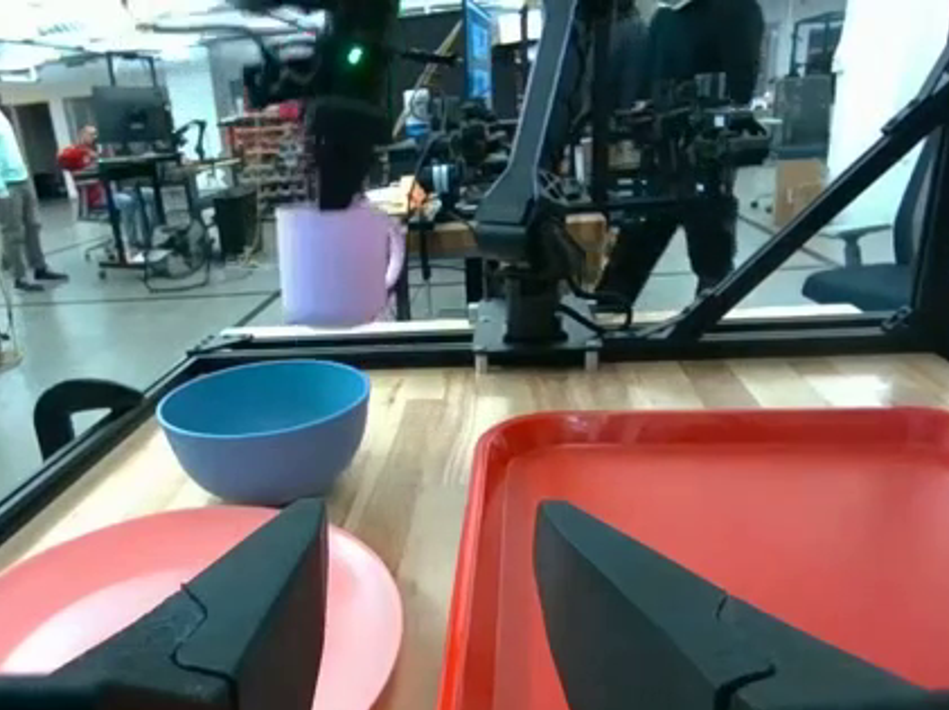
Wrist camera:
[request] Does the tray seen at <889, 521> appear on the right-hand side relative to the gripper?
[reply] Yes
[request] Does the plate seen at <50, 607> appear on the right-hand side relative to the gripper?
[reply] No
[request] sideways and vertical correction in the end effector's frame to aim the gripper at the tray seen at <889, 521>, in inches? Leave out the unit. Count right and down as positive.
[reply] [11, 6]
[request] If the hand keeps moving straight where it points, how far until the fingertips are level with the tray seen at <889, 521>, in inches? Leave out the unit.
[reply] 11
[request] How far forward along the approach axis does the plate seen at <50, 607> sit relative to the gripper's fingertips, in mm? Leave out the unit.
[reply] 261
